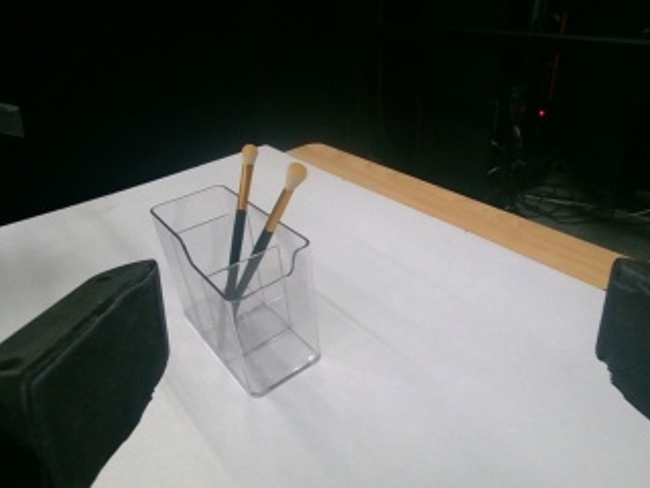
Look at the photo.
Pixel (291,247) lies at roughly 297 millimeters from the camera.
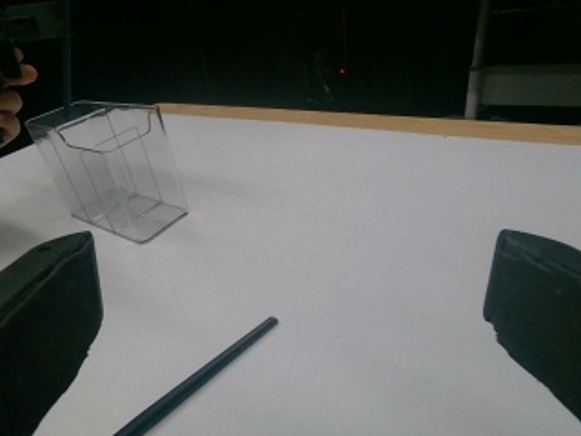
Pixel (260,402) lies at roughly 198 millimeters from the camera.
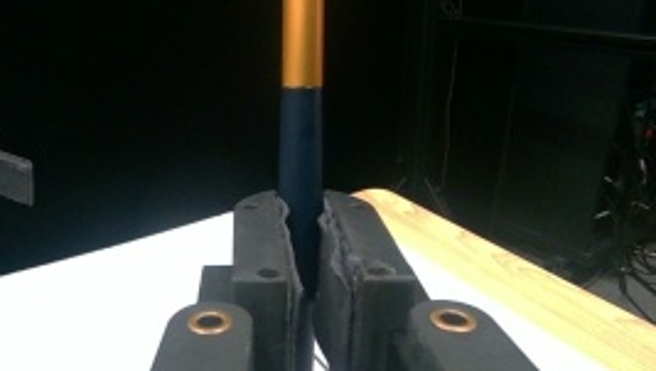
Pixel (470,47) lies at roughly 1524 millimeters from the camera.
